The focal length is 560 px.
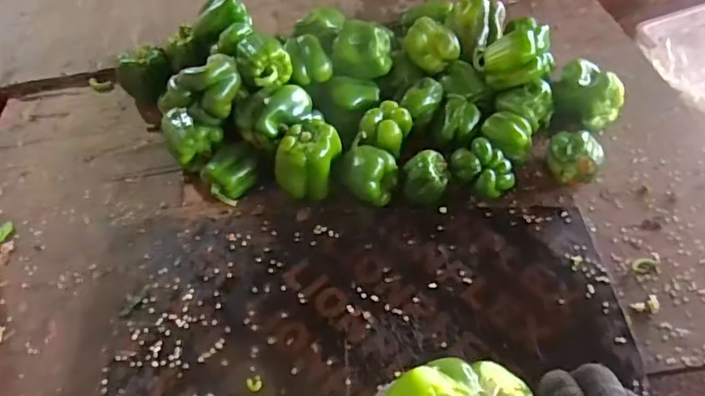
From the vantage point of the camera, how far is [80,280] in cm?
67.8

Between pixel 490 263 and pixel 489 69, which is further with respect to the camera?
pixel 489 69

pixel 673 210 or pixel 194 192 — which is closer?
pixel 673 210

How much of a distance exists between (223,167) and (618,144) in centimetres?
52.2

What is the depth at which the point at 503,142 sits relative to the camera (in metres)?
0.715

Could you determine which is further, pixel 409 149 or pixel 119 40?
pixel 119 40

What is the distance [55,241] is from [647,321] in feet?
2.327

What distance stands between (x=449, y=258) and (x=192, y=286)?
0.968 ft

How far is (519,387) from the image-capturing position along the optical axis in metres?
0.345

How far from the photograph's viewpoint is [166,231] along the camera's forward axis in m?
0.694

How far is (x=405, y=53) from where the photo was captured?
808 millimetres

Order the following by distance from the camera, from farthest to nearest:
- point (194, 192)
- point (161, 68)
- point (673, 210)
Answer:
point (161, 68) > point (194, 192) > point (673, 210)

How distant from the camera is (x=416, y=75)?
2.604ft

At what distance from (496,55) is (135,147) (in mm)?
528

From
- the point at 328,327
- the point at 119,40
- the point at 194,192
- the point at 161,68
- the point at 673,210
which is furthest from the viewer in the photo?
the point at 119,40

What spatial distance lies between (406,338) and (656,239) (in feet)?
1.062

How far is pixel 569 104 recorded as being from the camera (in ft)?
2.521

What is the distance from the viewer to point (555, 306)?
60.2cm

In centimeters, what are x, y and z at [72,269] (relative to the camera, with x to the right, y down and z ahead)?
(-34.5, 8.8, 69.4)

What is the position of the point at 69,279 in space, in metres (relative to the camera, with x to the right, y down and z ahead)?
(-0.343, 0.099, 0.682)

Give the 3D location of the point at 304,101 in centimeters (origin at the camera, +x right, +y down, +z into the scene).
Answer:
(-6.3, -12.7, 73.7)

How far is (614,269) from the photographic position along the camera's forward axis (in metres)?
0.631

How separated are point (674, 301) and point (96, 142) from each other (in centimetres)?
78.7
